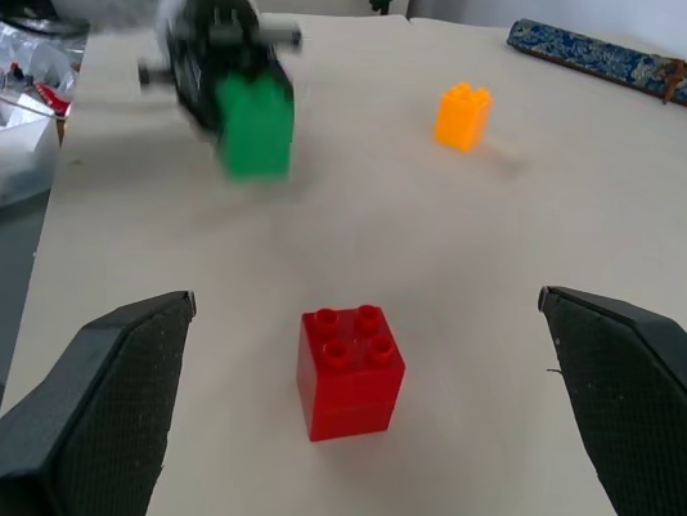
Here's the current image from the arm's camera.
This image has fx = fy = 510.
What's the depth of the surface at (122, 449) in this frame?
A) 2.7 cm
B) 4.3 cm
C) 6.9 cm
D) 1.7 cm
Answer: C) 6.9 cm
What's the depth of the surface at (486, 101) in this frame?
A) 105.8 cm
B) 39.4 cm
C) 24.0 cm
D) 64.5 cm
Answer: B) 39.4 cm
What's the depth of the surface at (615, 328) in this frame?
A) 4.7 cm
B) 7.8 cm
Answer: B) 7.8 cm
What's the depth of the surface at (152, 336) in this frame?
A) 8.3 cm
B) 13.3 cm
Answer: A) 8.3 cm
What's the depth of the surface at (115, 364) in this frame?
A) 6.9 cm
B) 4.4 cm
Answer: A) 6.9 cm
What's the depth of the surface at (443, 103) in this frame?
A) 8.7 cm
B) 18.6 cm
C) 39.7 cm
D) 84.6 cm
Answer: C) 39.7 cm
